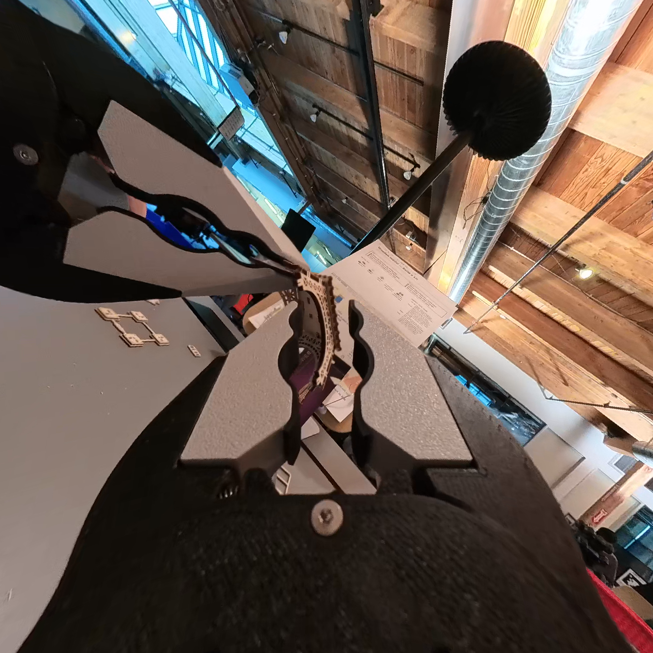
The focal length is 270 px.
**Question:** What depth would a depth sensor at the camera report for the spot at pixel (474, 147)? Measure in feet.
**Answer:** 3.7 ft

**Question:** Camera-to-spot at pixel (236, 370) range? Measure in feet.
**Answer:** 0.3 ft

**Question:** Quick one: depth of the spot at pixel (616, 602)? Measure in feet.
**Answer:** 4.3 ft

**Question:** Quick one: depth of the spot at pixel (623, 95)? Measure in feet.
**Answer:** 5.8 ft

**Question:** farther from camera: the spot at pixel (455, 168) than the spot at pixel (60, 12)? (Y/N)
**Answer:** N

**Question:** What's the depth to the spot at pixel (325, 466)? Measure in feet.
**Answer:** 1.8 ft

